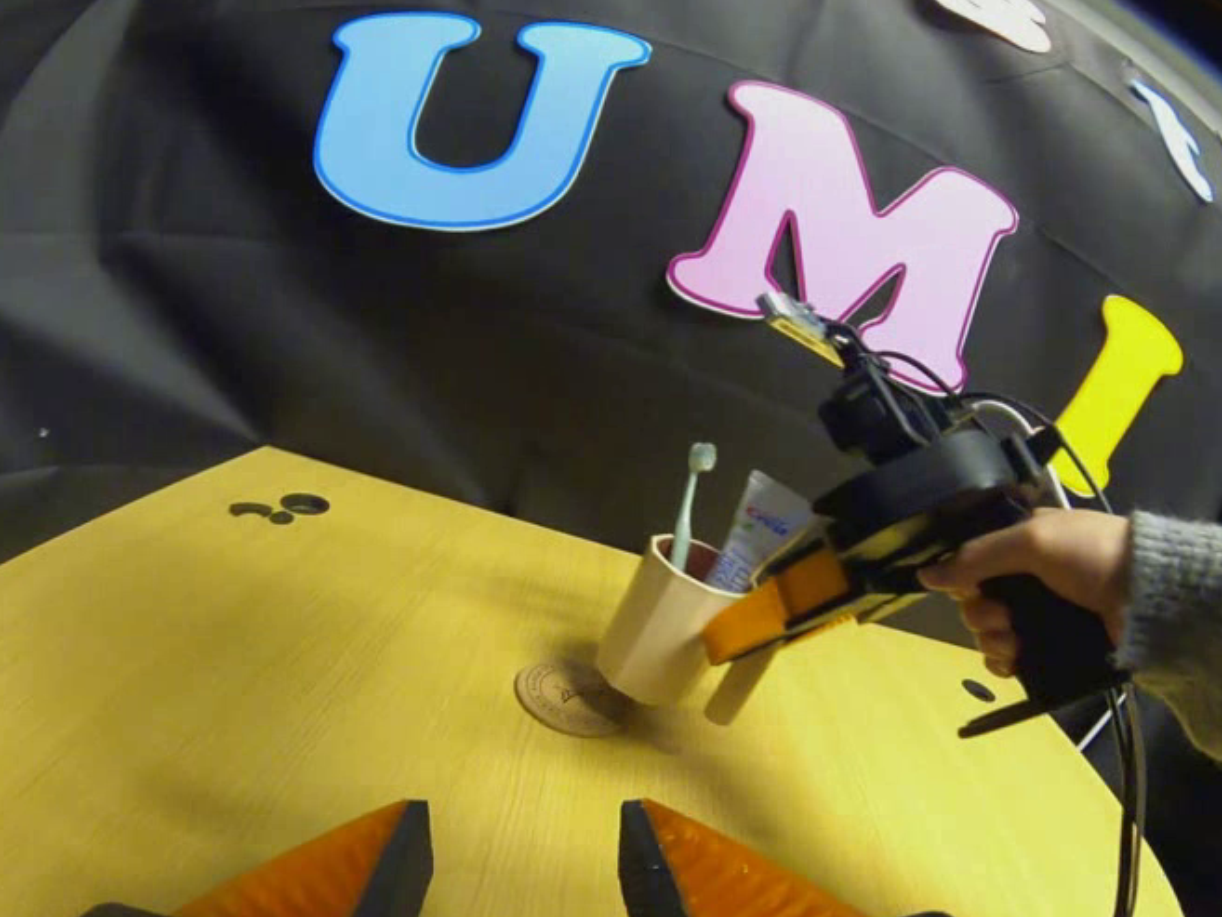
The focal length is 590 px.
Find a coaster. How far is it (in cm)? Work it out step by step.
Location: (568, 696)
Opposite edges: (514, 683), (626, 711)
Size in the image = √((626 − 514)² + (711 − 683)²) = 115 px
True size ≈ 8.9 cm
Depth = focal length × true size ÷ size in the image = 590 × 8.9 ÷ 115 = 45.7 cm
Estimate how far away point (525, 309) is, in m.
0.56
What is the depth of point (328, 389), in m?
0.65
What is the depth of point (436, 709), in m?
0.38
